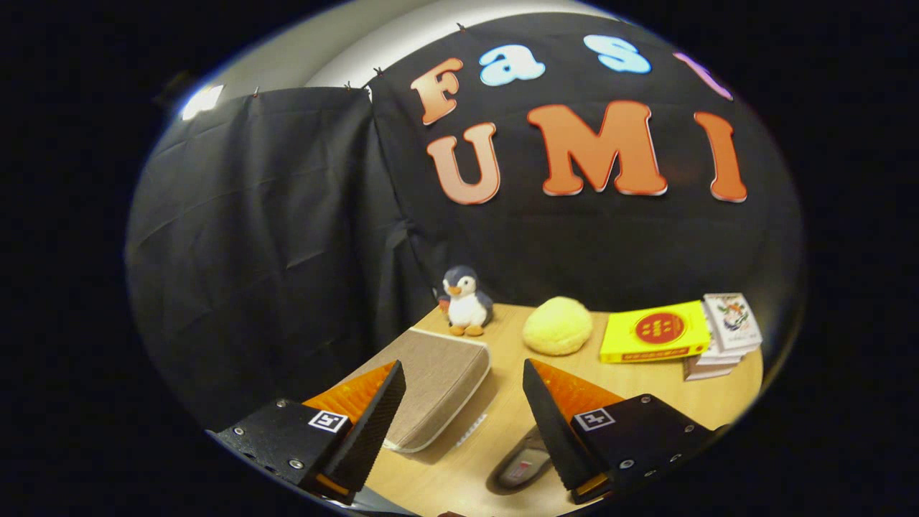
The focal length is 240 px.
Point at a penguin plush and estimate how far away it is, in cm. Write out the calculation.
Location: (465, 301)
Endpoints: (447, 307), (486, 294)
Span in the image = √((486 - 447)² + (307 - 294)²) = 41 px
Actual span ≈ 12.7 cm
Distance from the camera = focal length × actual span / span in the image = 240 × 12.7 / 41 = 74.3 cm
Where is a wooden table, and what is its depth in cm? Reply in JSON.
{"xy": [646, 385], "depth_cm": 34.1}
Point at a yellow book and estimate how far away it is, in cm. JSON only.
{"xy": [655, 332], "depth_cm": 40.8}
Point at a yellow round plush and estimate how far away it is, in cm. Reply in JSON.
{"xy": [557, 327], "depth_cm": 50.2}
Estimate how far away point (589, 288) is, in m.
0.720
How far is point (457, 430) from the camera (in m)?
0.331
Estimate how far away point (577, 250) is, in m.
0.693
